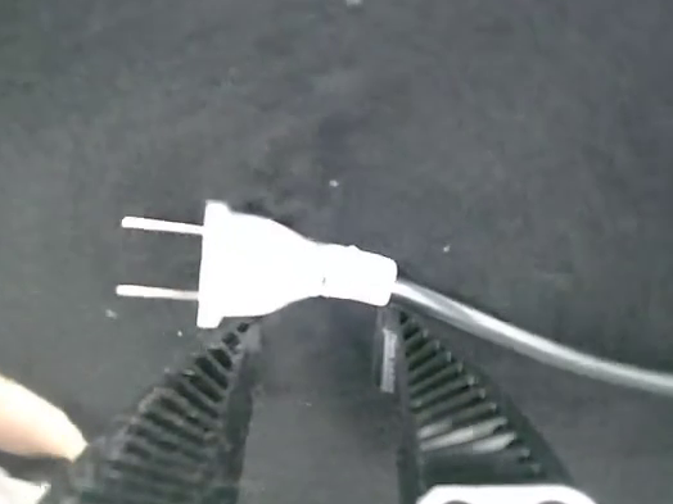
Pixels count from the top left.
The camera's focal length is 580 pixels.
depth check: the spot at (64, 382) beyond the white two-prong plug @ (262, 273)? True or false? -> true
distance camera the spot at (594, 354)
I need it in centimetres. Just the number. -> 12.3
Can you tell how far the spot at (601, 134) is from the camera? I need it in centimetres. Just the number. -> 10.1
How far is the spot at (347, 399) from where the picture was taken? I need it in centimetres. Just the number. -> 13.6
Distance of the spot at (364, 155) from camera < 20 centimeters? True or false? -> true
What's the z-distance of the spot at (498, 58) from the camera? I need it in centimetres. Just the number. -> 9.6
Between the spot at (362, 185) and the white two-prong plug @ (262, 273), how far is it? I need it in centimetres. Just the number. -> 2.5
